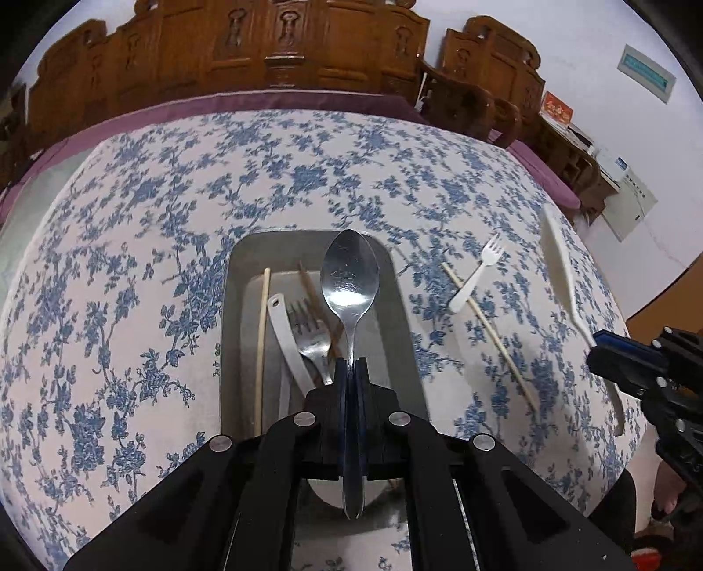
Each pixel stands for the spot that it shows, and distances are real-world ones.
For the log: distance between the point at (290, 272) and the point at (219, 304)? Round it. Answer: About 0.07 metres
Which is the far one, the point at (219, 304) or the point at (475, 501)? Answer: The point at (219, 304)
Tell which is farther away: the point at (548, 419) or the point at (535, 344). Answer: The point at (535, 344)
Which of these two is further from the camera: the point at (290, 272), the point at (367, 215)? Answer: The point at (367, 215)
Could you estimate how far the point at (269, 227) is from the camera? Round it. Answer: About 0.27 metres
Estimate the distance that separates the point at (475, 501) and the point at (269, 227). Round it. Answer: About 0.28 metres
